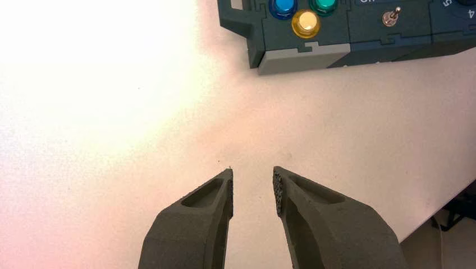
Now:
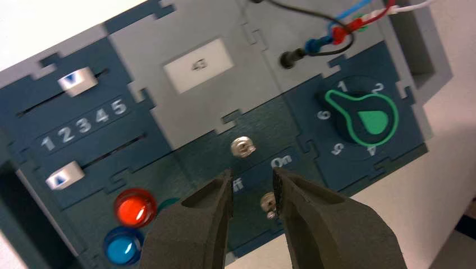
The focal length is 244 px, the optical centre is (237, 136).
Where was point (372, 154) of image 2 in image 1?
[470, 17]
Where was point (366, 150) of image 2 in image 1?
[467, 12]
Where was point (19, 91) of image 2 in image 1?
out of view
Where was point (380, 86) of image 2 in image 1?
out of view
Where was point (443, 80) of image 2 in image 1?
out of view
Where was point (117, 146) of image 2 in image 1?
out of view
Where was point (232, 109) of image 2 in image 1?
out of view
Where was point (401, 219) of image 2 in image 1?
[453, 134]
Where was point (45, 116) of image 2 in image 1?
out of view
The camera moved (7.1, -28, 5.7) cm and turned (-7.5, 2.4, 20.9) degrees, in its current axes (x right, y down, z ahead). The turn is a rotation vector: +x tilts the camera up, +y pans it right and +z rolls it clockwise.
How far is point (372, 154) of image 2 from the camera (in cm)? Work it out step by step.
Match in image 1: (470, 17)
Lens distortion: small
With the camera's turn undone = (470, 17) rotated by (7.5, -2.4, -20.9) degrees = (407, -101)
Parallax in y = -101 - 154 = -255 px
Pixels from centre = -101 - 136 = -237 px
Depth = (focal length * move down - pixels from centre * move ahead) / parallax = (244 * (-28) - (-237) * 5.7) / (-255) = (-6832 - (-1350.9)) / (-255) = -5481.1 / (-255) = 21.5 cm
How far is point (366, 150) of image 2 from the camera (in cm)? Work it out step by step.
Match in image 1: (467, 12)
Lens distortion: small
With the camera's turn undone = (467, 12) rotated by (7.5, -2.4, -20.9) degrees = (402, -105)
Parallax in y = -105 - 150 = -255 px
Pixels from centre = -105 - 136 = -241 px
Depth = (focal length * move down - pixels from centre * move ahead) / parallax = (244 * (-28) - (-241) * 5.7) / (-255) = (-6832 - (-1373.7)) / (-255) = -5458.3 / (-255) = 21.4 cm
